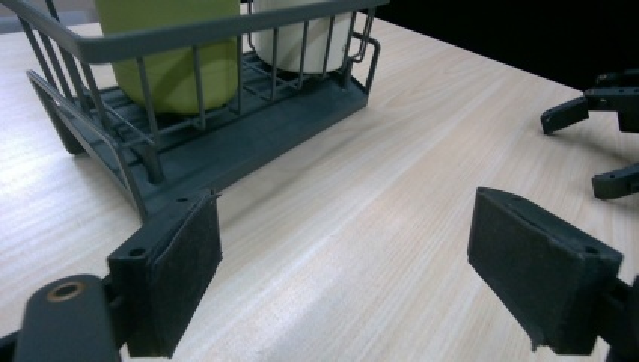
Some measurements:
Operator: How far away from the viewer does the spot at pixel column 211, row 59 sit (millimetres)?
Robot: 168
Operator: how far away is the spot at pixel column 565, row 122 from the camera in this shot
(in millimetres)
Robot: 325
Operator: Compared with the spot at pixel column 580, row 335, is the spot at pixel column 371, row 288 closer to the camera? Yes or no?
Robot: No.
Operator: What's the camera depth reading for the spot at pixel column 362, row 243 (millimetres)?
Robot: 196
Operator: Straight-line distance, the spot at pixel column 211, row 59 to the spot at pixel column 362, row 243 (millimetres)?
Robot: 132
